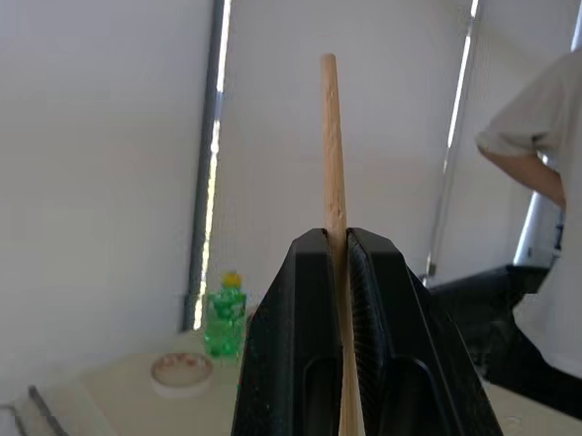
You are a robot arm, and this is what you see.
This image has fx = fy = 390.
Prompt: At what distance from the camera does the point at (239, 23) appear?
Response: approx. 34.4 inches

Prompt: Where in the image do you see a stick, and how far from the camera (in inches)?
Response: (330, 141), 4.3 inches

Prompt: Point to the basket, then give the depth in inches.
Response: not in frame

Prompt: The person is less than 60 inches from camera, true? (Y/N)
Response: Y

